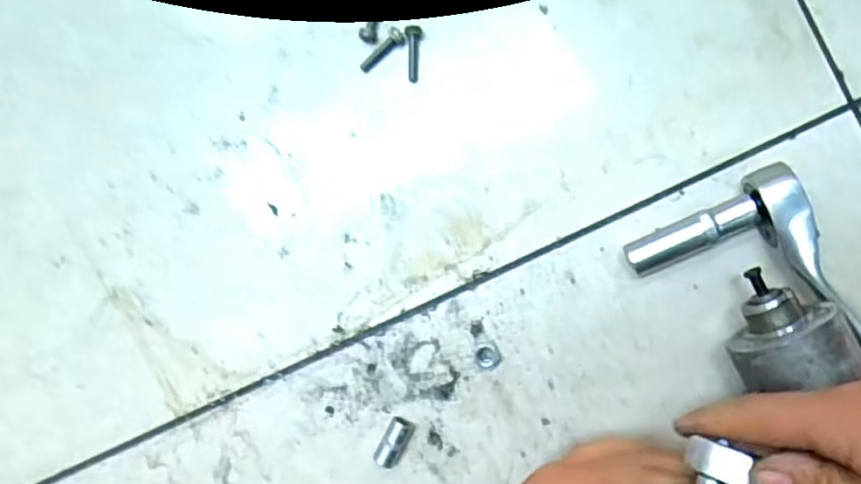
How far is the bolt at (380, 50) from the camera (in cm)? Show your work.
Endpoints: (400, 29), (364, 73)
Real size ≈ 3.0 cm
Size in pixels = √((400 - 364)² + (73 - 29)²) = 57 px
Focal length ≈ 680 px
Depth = focal length · real size / size in pixels = 680 · 3.0 / 57 = 35.8 cm
